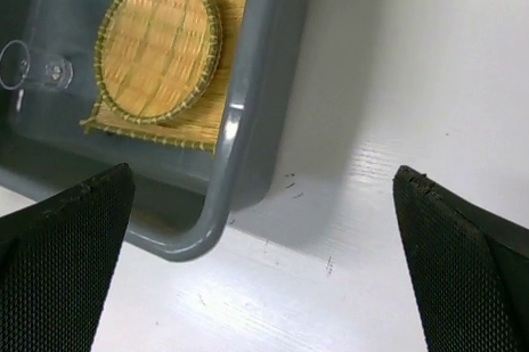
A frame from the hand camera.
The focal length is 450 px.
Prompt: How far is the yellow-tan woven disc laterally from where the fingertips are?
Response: 5.4 inches left

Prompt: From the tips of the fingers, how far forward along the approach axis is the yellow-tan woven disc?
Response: ~12.7 inches

